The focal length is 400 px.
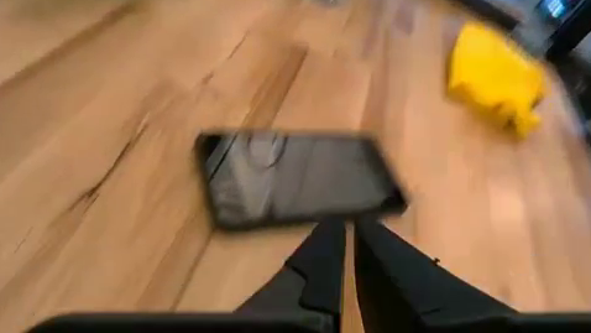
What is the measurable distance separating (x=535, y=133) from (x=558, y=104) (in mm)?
140

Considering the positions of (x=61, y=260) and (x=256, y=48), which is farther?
(x=256, y=48)

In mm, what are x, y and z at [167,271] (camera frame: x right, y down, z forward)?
(-67, 56, 215)

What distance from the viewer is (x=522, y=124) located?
1.487ft

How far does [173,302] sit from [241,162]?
0.104 m

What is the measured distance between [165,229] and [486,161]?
32.2 centimetres

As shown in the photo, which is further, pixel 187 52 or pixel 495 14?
pixel 495 14

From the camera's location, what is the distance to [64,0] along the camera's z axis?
317 millimetres

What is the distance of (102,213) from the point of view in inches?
8.71

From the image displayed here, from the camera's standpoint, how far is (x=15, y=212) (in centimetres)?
20.6

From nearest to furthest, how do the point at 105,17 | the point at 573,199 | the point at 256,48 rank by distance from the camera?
the point at 105,17 → the point at 256,48 → the point at 573,199

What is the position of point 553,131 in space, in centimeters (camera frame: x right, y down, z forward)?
(34.2, -4.6, 51.1)

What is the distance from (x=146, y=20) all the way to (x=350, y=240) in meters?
0.315

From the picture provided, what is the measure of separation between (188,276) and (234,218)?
0.145 ft

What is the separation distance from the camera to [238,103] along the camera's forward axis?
316 mm

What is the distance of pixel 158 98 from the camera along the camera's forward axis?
0.289 meters

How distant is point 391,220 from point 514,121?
0.264 metres

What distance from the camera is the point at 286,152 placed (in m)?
0.298

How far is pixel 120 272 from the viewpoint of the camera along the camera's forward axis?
8.09 inches

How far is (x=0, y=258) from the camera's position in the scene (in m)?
0.191

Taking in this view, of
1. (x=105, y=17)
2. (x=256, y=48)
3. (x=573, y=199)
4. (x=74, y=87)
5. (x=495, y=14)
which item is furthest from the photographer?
(x=495, y=14)

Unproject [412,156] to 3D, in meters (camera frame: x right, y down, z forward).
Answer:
(0.106, -0.009, 0.358)

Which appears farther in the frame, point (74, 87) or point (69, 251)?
point (74, 87)
